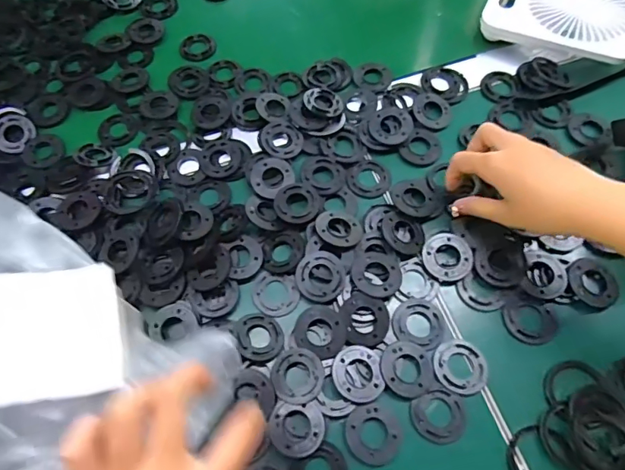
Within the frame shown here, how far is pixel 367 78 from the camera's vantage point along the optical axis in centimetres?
53.6

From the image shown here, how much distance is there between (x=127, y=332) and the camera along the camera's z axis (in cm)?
28.6

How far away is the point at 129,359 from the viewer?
277 millimetres

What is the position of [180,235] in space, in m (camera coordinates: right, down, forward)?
(-0.125, 0.000, 0.429)

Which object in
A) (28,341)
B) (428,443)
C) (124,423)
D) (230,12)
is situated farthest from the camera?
(230,12)

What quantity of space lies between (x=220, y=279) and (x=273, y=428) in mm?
129

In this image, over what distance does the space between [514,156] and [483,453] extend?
0.237 metres

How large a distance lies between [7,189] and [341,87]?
0.377 m

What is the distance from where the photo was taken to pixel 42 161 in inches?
18.89

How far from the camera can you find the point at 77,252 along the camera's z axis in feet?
0.999

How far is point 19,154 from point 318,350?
1.250 ft

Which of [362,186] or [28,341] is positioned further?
[362,186]

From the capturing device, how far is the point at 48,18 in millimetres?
560

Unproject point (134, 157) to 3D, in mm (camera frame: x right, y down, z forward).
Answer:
(-188, -82, 472)

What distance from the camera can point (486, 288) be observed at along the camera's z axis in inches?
17.13

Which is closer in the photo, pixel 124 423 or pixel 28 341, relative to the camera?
pixel 124 423

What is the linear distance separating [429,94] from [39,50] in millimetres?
479

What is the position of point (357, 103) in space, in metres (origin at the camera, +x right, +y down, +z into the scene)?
(0.050, -0.149, 0.521)

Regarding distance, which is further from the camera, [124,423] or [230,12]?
[230,12]

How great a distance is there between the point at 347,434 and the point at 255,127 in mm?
315

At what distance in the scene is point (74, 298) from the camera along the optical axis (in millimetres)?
283

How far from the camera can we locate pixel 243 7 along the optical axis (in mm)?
589

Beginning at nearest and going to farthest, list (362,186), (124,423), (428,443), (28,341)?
(124,423)
(28,341)
(428,443)
(362,186)
